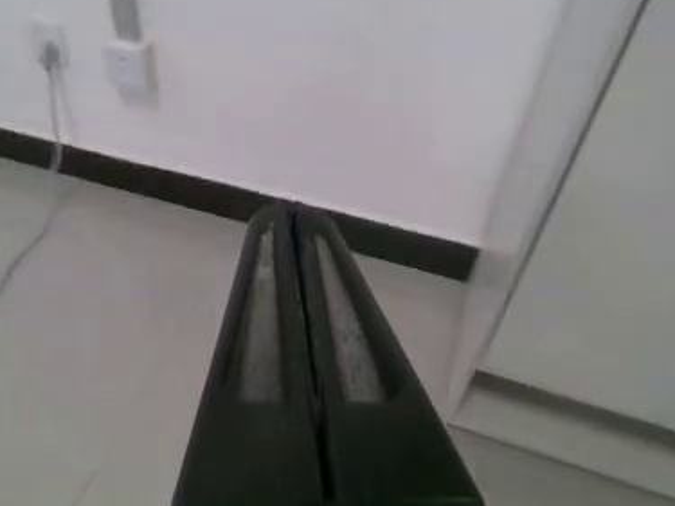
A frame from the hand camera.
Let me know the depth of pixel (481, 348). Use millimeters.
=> 595 millimeters
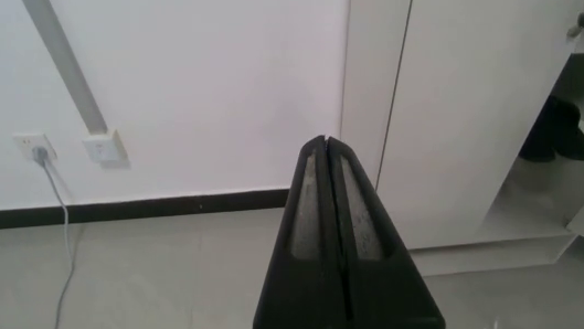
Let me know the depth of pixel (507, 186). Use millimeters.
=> 779 millimeters
